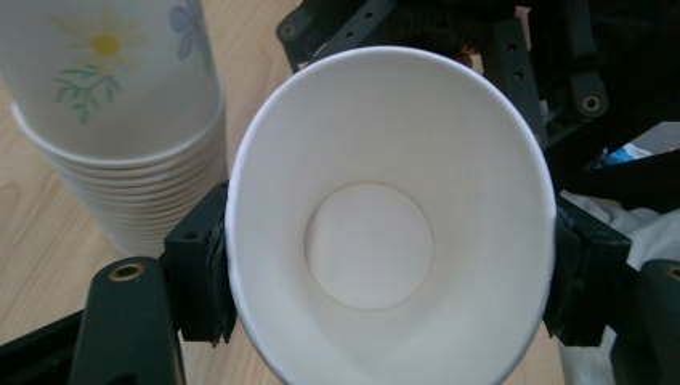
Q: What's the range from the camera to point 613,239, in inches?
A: 2.6 in.
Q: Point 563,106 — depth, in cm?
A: Roughly 12.8 cm.
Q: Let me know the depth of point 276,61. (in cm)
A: That's 30.7 cm.
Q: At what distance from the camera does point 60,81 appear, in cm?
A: Point 60,81 sits about 9.7 cm away.
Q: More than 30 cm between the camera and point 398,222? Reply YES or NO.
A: NO
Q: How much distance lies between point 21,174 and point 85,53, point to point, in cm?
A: My estimate is 16.8 cm.
